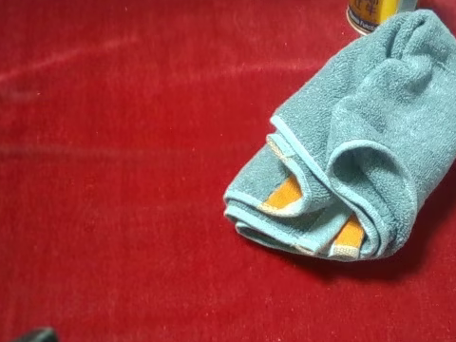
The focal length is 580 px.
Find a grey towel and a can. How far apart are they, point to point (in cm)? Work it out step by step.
Grey towel: pixel (368, 137), depth ≈ 35.3 cm
Can: pixel (371, 8), depth ≈ 50.9 cm
Gap across the image ≈ 13.6 cm
Depth gap = 50.9 − 35.3 = 15.6 cm
Total distance = √(gap across the image² + depth gap²) = √(13.6² + 15.6²) = 20.7 cm
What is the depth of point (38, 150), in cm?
44.3
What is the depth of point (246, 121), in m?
0.468
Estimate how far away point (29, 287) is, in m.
0.384
